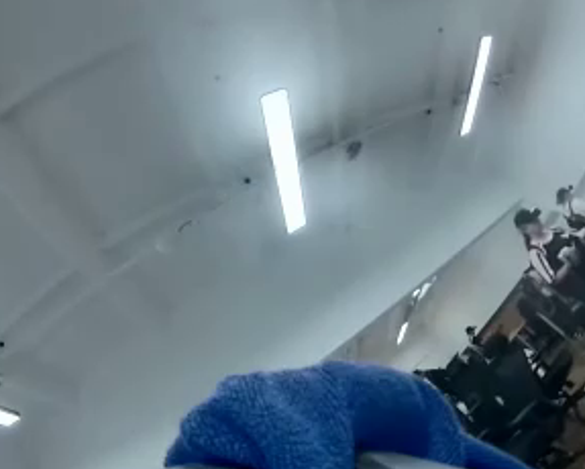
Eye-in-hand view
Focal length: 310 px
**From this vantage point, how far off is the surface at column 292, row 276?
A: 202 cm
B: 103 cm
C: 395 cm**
C: 395 cm

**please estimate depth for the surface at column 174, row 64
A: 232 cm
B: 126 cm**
A: 232 cm

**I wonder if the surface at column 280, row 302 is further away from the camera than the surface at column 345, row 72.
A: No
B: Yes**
B: Yes

